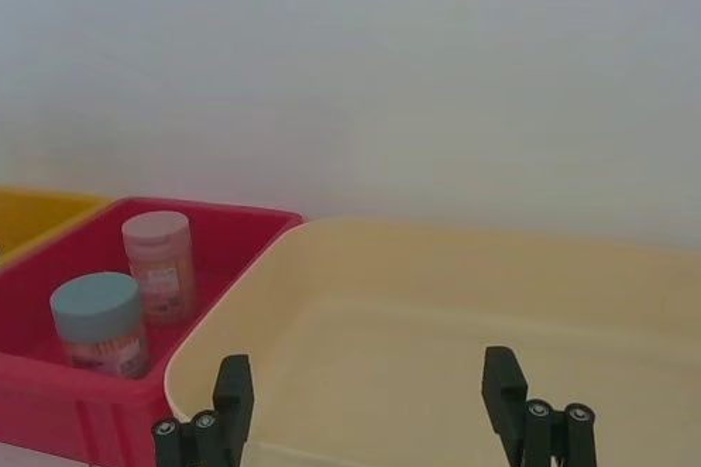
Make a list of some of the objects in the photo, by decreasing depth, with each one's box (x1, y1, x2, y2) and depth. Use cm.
- jar with pink lid: [121, 210, 195, 325]; 40.7 cm
- jar with blue lid: [49, 272, 150, 378]; 31.1 cm

